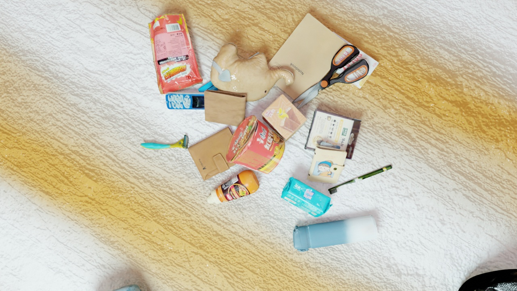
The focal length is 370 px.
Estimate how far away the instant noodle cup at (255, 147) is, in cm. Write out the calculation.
Opposite edges: (232, 136), (283, 152)
Real size across the view: about 14.1 cm
Apparent size = sqrt((283 - 232)^2 + (152 - 136)^2) = 53 px
Depth = focal length * real size / apparent size = 370 * 14.1 / 53 = 98.4 cm
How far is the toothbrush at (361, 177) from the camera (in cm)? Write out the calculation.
Opposite edges: (329, 192), (391, 165)
Real size across the view: about 18.7 cm
Apparent size = sqrt((391 - 329)^2 + (192 - 165)^2) = 68 px
Depth = focal length * real size / apparent size = 370 * 18.7 / 68 = 101.8 cm
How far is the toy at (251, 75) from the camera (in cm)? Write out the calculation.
Opposite edges: (217, 54), (291, 84)
Real size across the view: about 22.0 cm
Apparent size = sqrt((291 - 217)^2 + (84 - 54)^2) = 80 px
Depth = focal length * real size / apparent size = 370 * 22.0 / 80 = 101.8 cm
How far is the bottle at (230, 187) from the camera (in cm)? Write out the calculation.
Opposite edges: (207, 202), (256, 177)
Real size across the view: about 15.0 cm
Apparent size = sqrt((256 - 207)^2 + (202 - 177)^2) = 55 px
Depth = focal length * real size / apparent size = 370 * 15.0 / 55 = 100.9 cm
